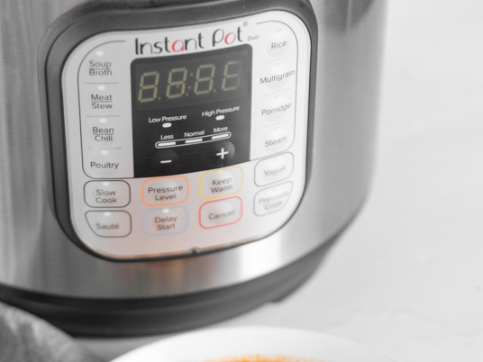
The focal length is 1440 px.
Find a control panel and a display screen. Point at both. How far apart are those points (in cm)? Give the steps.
Control panel: pixel (186, 134), depth ~ 73.2 cm
Display screen: pixel (191, 78), depth ~ 71.3 cm
Offset across the image ~ 2.5 cm
Depth offset = 73.2 - 71.3 = 1.9 cm
Total distance = sqrt(offset across the image**2 + depth offset**2) = sqrt(2.5**2 + 1.9**2) = 3.1 cm
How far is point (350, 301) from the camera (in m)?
0.892
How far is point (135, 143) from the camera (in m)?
0.730
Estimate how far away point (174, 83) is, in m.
0.712
